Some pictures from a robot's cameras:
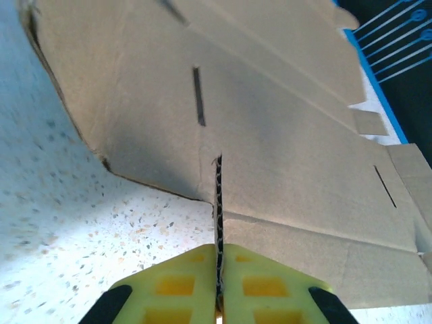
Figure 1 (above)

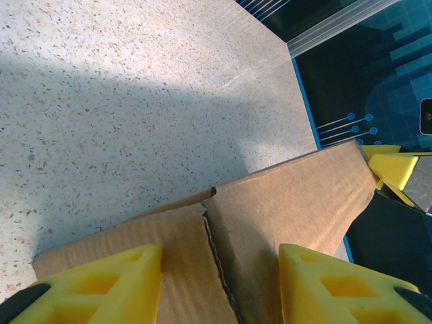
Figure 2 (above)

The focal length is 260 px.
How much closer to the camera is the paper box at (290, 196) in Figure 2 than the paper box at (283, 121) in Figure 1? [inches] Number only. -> 5.0
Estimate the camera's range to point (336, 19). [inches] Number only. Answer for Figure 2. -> 27.3
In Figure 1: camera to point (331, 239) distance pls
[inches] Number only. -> 9.5
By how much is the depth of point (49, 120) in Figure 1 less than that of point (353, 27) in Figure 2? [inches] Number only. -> 21.2
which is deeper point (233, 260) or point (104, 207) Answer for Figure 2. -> point (104, 207)
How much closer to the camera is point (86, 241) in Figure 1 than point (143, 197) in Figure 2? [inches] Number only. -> 4.0
